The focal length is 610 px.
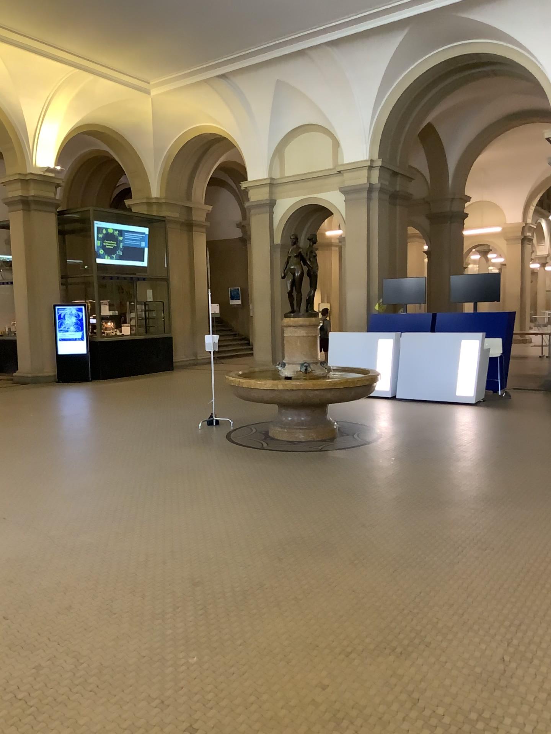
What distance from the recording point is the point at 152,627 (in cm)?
307

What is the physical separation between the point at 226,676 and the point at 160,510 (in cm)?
228

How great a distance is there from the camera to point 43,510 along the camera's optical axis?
4793 millimetres

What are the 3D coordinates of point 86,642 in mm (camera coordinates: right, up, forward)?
(-908, -1368, 2943)

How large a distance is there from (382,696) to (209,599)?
1.17m

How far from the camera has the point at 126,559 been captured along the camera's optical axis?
391 cm

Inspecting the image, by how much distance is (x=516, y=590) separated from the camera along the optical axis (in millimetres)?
3379

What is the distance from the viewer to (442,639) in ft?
9.55

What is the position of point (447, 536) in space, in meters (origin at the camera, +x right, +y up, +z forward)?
(1.19, -1.22, 4.19)

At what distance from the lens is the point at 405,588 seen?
3447 millimetres

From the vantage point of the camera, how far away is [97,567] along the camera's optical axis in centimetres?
379

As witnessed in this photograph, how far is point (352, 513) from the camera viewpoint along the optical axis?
4691 mm

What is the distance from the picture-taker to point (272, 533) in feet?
14.2

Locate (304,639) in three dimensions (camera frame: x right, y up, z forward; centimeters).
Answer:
(14, -135, 293)
